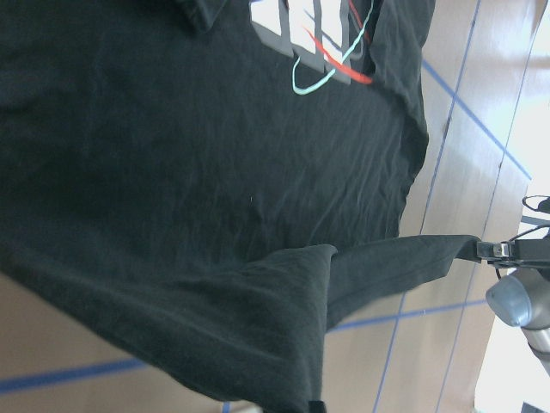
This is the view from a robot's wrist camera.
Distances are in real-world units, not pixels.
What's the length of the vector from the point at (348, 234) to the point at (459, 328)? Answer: 68.3 cm
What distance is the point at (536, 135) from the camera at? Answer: 122.0 cm
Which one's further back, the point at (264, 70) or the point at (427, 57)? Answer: the point at (427, 57)
